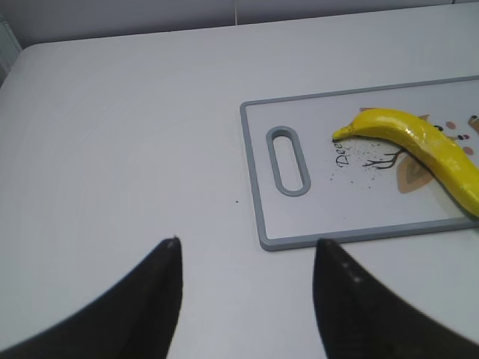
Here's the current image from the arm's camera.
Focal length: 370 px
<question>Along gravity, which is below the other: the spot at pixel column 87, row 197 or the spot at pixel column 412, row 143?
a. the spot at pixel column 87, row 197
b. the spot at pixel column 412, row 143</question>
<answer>a</answer>
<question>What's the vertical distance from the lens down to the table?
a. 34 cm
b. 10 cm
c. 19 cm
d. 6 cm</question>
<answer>a</answer>
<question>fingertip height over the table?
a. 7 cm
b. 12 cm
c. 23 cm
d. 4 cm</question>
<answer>c</answer>
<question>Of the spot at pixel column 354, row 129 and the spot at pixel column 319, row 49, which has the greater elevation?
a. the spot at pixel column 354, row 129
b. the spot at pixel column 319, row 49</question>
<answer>a</answer>
